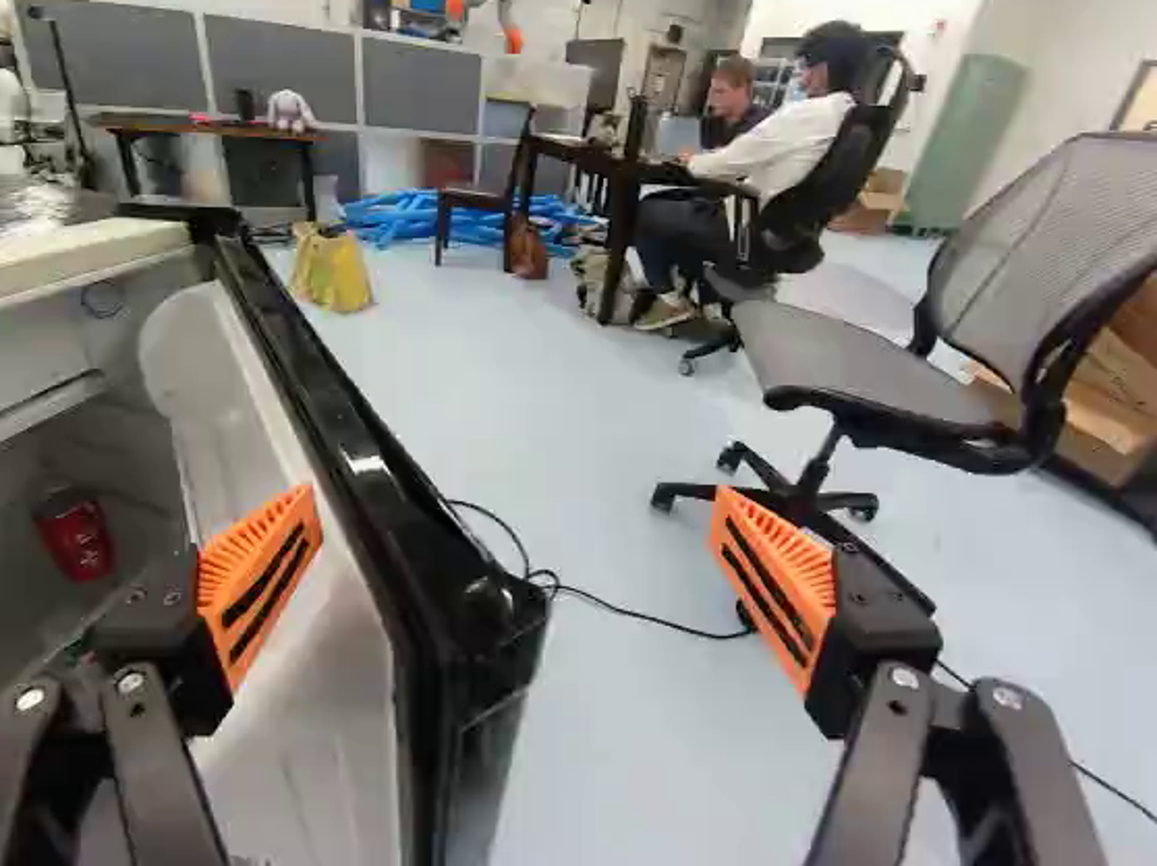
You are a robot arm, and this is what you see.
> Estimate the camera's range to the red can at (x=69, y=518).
~0.517 m
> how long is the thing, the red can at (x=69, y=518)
~0.111 m
